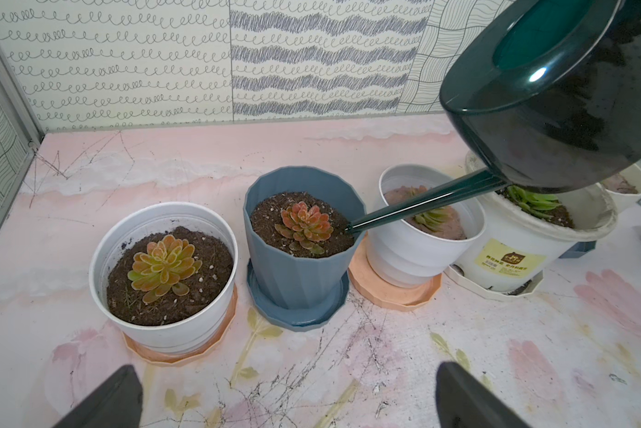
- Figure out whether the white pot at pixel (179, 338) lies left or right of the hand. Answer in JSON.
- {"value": "left"}
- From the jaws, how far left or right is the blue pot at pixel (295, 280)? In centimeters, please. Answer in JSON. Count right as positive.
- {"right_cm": 0.8}
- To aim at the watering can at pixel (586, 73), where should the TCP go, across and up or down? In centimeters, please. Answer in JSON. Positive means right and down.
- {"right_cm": 18.6, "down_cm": -7.0}
